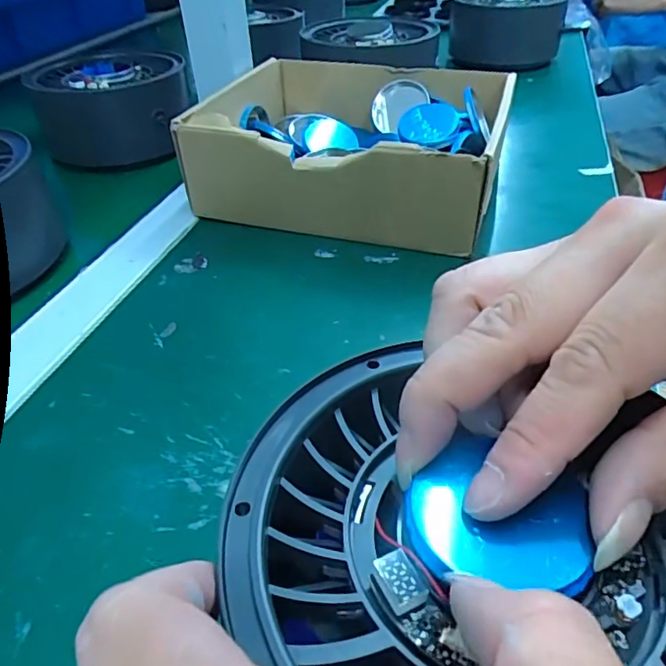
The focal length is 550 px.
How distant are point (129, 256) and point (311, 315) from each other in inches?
5.47

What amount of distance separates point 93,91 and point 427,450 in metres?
0.470

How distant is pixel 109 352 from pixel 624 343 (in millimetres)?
254

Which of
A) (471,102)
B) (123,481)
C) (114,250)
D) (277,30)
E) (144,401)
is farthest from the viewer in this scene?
(277,30)

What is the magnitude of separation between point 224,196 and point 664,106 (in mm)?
1040

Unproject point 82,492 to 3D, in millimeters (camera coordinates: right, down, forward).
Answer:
(-105, 66, 228)

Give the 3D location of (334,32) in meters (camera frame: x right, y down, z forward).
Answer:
(0.001, -0.322, 0.585)

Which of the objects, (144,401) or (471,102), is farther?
(471,102)

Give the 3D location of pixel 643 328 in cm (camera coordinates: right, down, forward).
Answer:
(7.1, -0.1, 12.4)

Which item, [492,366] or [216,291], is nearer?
[492,366]

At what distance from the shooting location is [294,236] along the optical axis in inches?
15.18

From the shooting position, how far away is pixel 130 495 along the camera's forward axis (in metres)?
0.226

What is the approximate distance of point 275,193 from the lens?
14.37 inches

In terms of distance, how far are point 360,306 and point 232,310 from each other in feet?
0.246

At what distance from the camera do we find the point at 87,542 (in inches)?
8.33

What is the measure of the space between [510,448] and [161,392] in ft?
0.625

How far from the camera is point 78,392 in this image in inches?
10.71

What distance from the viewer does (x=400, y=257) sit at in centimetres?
35.8

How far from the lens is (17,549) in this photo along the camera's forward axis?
0.688 ft

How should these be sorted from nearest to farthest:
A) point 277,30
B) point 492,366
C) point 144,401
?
point 492,366 → point 144,401 → point 277,30

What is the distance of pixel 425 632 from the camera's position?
0.394 feet

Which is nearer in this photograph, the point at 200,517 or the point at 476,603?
the point at 476,603

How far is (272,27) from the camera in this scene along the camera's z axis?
2.025 feet
